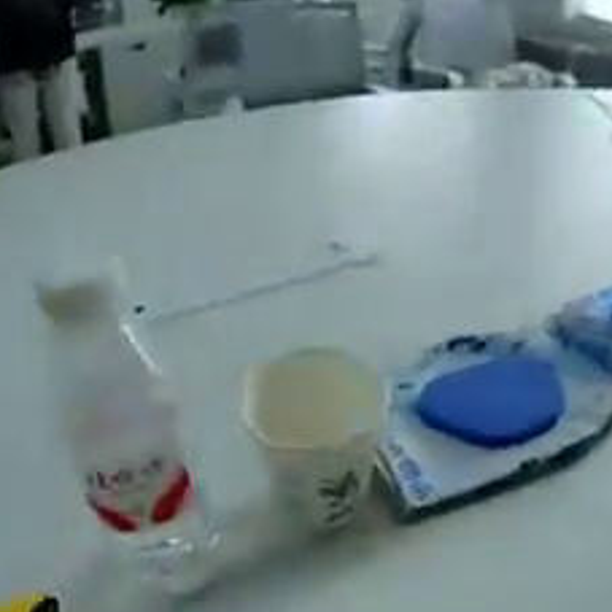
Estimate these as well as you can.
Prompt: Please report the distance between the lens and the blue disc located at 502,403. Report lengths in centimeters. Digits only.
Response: 36.9

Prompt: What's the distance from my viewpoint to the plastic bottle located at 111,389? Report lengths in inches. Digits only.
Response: 7.3

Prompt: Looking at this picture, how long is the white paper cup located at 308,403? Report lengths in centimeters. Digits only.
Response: 9.2

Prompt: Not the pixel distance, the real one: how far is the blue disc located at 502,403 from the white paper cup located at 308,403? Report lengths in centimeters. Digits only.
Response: 14.1

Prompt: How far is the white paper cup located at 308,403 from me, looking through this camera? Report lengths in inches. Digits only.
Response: 11.5

